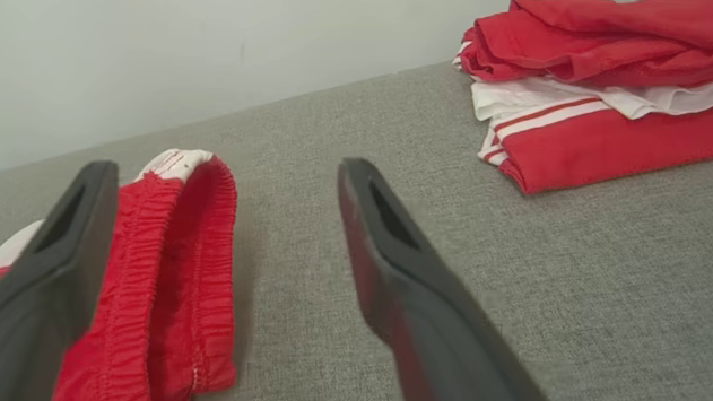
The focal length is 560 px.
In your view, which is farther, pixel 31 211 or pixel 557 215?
pixel 31 211

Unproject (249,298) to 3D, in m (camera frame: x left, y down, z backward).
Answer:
(0.048, 0.044, -0.250)

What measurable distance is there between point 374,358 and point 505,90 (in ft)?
0.57

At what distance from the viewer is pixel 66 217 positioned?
0.280 feet

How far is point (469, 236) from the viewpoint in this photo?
258 mm

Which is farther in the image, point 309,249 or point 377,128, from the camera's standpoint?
point 377,128

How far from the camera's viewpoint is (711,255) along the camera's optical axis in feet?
0.76

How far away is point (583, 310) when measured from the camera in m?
0.22

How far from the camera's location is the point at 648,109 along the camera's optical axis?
0.27 m

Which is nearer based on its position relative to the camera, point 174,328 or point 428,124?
point 174,328

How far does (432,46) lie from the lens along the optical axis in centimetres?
56.2

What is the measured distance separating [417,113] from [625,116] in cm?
11.4

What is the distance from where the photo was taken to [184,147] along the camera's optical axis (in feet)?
1.27

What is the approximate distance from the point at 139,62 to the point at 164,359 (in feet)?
1.39

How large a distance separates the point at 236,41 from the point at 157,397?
415mm

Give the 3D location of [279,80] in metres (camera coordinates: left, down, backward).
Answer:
(0.079, -0.124, -0.568)

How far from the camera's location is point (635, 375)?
0.20 meters
